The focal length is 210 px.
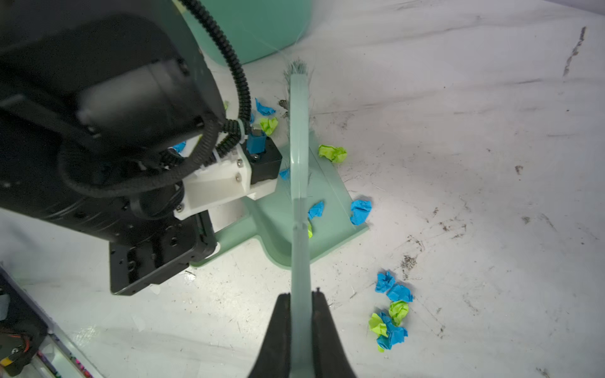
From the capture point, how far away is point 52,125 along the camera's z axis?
0.076m

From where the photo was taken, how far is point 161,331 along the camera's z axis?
0.949 feet

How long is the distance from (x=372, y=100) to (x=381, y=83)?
1.06 inches

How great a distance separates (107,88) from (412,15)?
15.30 inches

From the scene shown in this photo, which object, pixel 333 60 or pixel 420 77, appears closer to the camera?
pixel 420 77

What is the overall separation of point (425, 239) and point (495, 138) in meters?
0.149

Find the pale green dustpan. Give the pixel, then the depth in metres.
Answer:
(272,222), 0.287 metres

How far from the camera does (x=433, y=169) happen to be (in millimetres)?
270

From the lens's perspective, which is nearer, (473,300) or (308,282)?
(308,282)

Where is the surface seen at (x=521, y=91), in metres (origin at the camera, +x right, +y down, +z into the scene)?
(0.283, -0.109, 0.269)

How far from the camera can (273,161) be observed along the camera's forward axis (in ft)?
0.608

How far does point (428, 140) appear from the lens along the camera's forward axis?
277mm

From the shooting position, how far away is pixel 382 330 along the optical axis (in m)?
0.230

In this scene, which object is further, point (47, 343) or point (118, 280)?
point (47, 343)

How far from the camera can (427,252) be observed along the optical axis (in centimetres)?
25.5

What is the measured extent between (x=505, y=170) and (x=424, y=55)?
0.578ft

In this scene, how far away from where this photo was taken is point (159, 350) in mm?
285

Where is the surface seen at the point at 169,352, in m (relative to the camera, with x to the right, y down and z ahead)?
(-0.172, 0.211, 0.282)

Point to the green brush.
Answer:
(299, 146)
